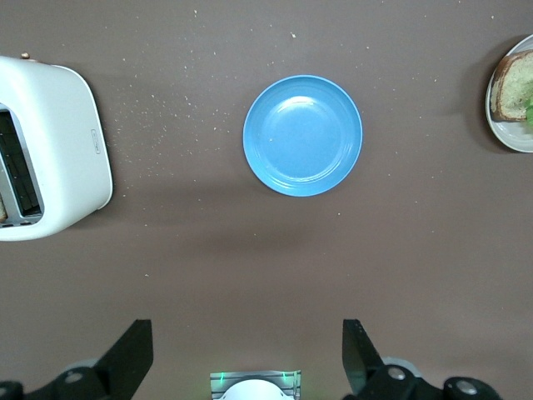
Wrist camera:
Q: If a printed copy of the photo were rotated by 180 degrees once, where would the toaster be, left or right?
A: right
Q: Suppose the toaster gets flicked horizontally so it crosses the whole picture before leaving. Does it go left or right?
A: right
